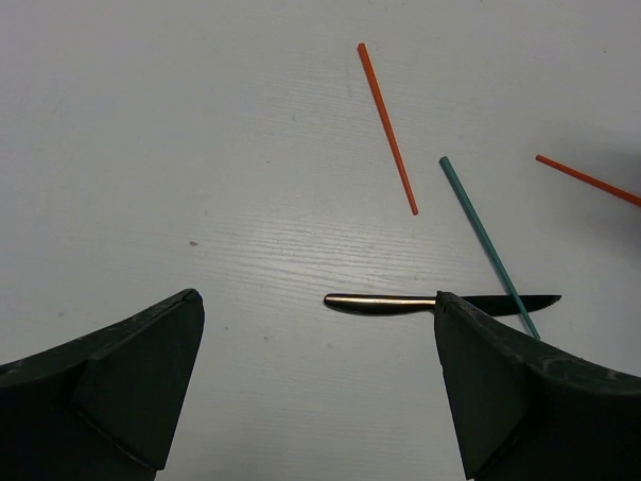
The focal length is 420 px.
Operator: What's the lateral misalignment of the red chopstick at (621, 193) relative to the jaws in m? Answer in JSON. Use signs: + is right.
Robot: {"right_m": 0.29}
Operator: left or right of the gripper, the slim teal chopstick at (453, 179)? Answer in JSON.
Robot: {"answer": "right"}
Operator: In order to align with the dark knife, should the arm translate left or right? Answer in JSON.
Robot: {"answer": "right"}
